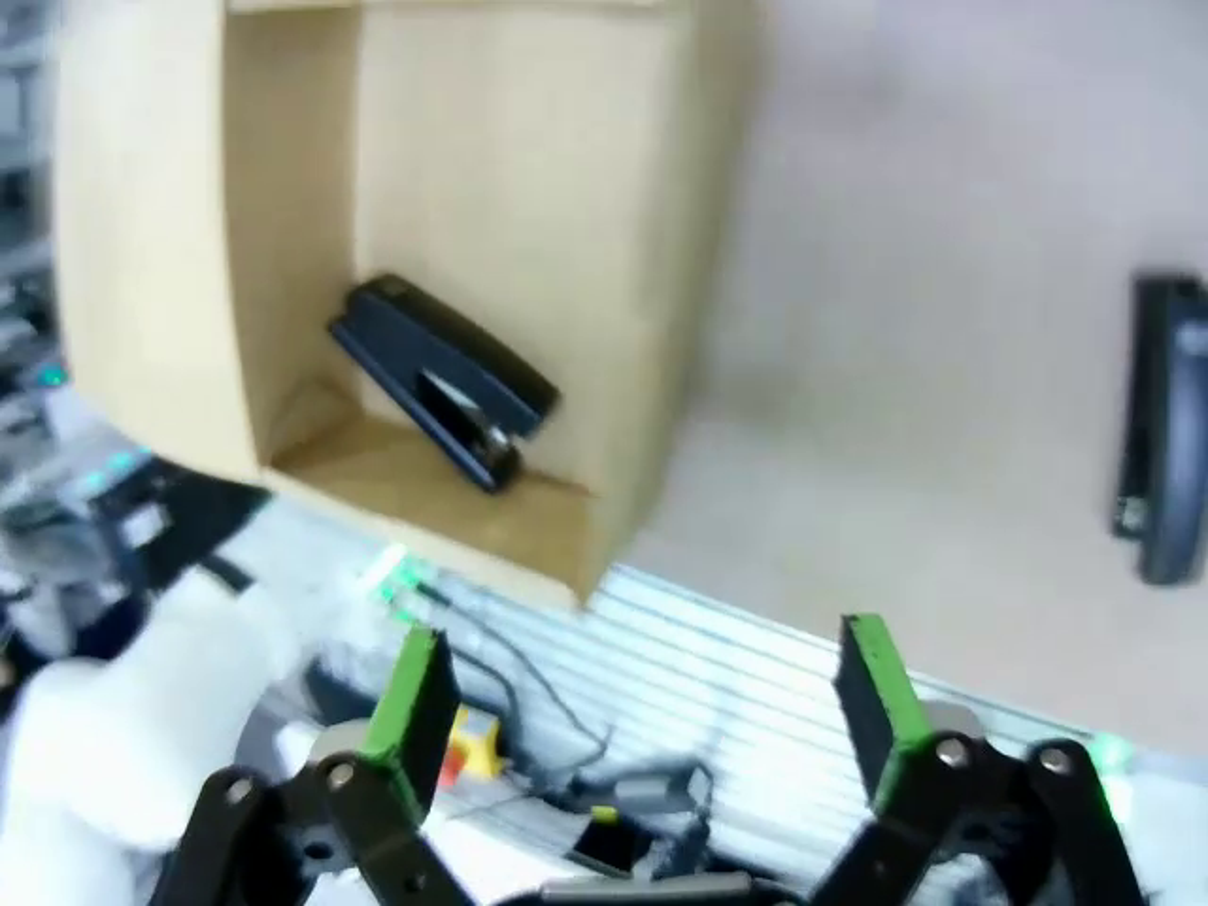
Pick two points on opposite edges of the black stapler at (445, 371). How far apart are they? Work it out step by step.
Physical size ≈ 5.5 cm
Edge pixels: (406, 411), (485, 332)
Apparent size = √((485 − 406)² + (411 − 332)²) = 112 px
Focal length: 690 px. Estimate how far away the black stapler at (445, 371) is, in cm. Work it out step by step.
Distance = focal length × physical size ÷ apparent size = 690 × 5.5 ÷ 112 = 33.9 cm
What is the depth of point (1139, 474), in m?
0.22
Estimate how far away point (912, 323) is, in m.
0.25
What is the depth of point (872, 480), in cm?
28.6
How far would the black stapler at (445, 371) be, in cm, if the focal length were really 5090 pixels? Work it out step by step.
Distance = focal length × physical size ÷ apparent size = 5090 × 5.5 ÷ 112 = 250.0 cm
